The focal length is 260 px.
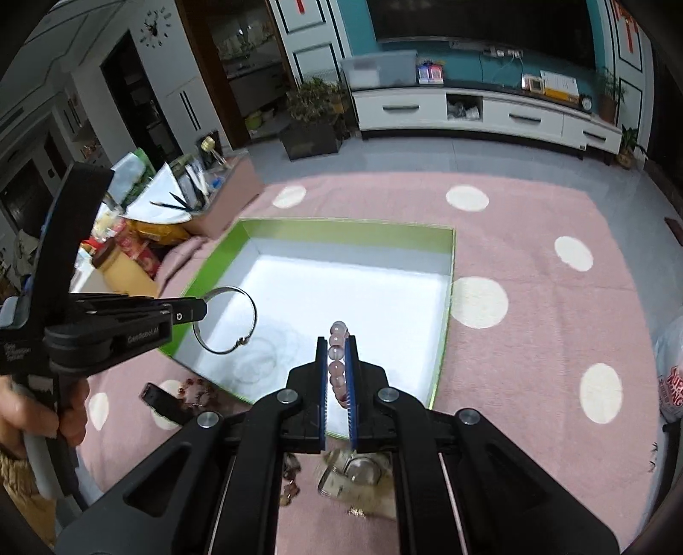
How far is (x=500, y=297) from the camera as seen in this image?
0.254m

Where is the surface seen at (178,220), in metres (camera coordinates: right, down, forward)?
(-0.289, -0.103, 0.407)

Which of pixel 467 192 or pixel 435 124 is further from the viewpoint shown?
pixel 435 124

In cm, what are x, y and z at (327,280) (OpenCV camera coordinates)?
(-1.3, 0.4, 32.8)

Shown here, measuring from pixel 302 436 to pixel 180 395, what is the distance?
0.286m

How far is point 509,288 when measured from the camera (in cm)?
25.9

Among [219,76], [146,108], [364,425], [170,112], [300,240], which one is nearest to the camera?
[364,425]

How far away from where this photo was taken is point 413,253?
281 mm

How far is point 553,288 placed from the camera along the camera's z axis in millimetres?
238

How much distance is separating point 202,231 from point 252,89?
121.04 inches

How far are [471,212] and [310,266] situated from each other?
0.254 m

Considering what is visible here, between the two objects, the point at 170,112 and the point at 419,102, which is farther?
the point at 170,112

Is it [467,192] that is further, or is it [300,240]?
[467,192]

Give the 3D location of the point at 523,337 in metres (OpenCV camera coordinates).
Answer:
(0.192, 0.063, 0.218)

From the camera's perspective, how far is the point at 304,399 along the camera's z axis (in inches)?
3.20

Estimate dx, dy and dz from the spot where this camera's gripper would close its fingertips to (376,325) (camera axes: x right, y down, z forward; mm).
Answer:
(40, 15, 142)

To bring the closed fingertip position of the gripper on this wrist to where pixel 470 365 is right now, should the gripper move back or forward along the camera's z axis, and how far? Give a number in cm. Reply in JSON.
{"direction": "forward", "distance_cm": 8.9}

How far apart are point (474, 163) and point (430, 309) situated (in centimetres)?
138.2

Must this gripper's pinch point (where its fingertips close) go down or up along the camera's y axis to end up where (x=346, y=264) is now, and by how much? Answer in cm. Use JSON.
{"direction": "up", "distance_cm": 5.2}

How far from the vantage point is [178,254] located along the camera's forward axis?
427mm

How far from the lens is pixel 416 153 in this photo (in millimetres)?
1434

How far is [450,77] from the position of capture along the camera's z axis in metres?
1.326

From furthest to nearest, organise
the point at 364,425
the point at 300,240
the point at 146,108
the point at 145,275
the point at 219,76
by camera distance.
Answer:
the point at 146,108, the point at 219,76, the point at 145,275, the point at 300,240, the point at 364,425

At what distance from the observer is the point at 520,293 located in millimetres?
250

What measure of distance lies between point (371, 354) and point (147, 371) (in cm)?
32.1

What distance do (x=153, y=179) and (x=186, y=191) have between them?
23.5cm

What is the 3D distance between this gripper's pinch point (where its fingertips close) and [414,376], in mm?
131
